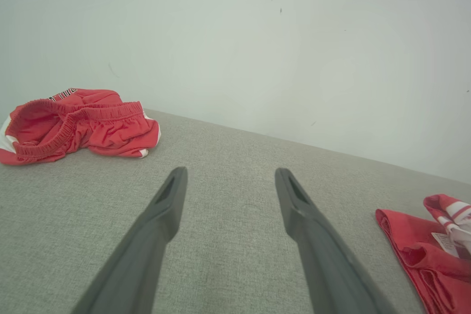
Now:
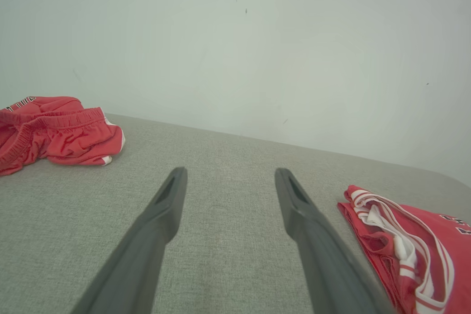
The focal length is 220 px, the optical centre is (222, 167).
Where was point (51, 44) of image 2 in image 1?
[90, 38]
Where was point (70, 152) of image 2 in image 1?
[111, 143]
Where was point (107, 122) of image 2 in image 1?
[145, 116]
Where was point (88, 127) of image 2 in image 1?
[128, 120]
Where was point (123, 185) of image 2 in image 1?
[159, 178]
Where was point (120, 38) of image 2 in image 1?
[155, 34]
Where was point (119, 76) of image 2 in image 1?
[152, 71]
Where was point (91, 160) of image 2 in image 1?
[129, 152]
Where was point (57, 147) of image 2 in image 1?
[99, 137]
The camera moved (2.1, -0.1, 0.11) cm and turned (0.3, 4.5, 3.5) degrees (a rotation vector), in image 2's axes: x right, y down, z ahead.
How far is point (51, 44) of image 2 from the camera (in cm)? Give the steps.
Same point in image 1: (90, 38)
Lens distortion: too large to triangulate
Depth ≈ 53.2 cm
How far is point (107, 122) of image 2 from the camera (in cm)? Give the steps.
Same point in image 1: (145, 116)
Lens distortion: small
With the camera's turn undone = (145, 116) rotated by (-0.3, -4.5, -3.5) degrees = (122, 121)
Shift in x = 122 − 107 = 15 px
Pixels from centre = 122 − 222 = -100 px
Depth = (focal length × move right − pixels from centre × move ahead) / shift = (220 × 2.1 − (-100) × 0.11) / 15 = (462 − (-11)) / 15 = 473 / 15 = 31.5 cm
